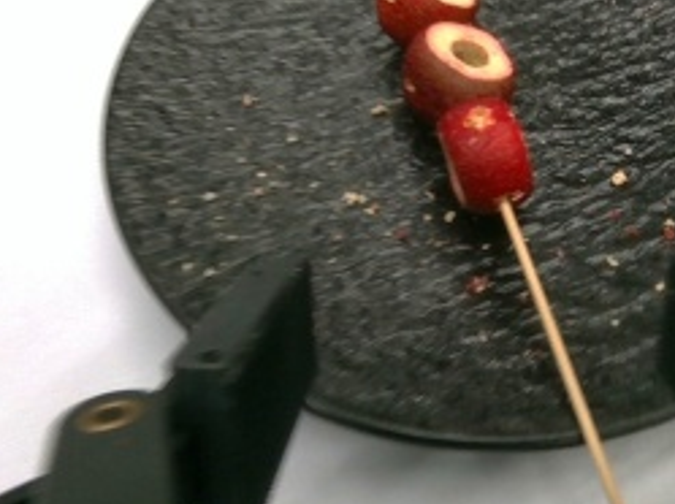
Query: For the log: distance between the thin wooden skewer near column 562, row 361 and the red cored fruit near column 478, row 128? Measure in cm. No need to be exact.
Result: ~6cm
Query: Quick check: width of the red cored fruit near column 478, row 128? Measure in cm. No need to be exact.
Result: 2cm, roughly.
Query: Compute the depth of the thin wooden skewer near column 562, row 361 in camera coordinates. Measure in cm. No need to be exact.
Result: Somewhere near 12cm.
Query: the depth at the red cored fruit near column 478, row 128? Measure in cm. No need to be exact.
Result: The depth is 14cm.
